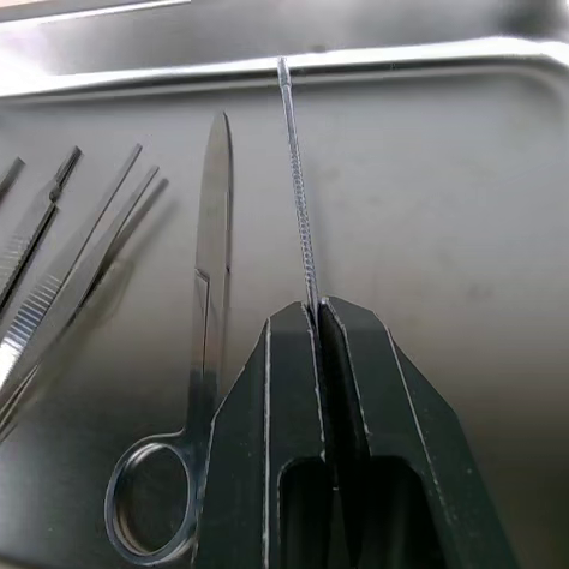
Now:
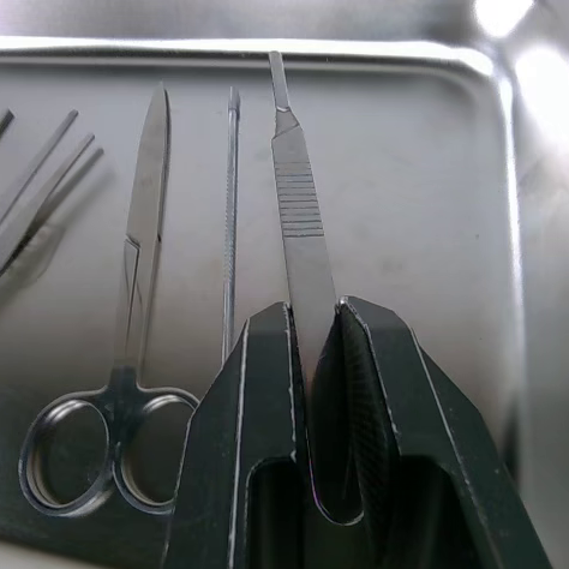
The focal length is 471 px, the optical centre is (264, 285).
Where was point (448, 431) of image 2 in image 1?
on the gripper
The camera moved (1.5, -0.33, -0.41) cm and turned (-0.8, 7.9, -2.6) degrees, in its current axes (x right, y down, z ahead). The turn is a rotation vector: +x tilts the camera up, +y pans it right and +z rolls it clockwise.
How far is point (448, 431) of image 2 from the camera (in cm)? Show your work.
In image 1: it moves with the camera, so can't triangulate
Depth by eye ≈ 6.1 cm
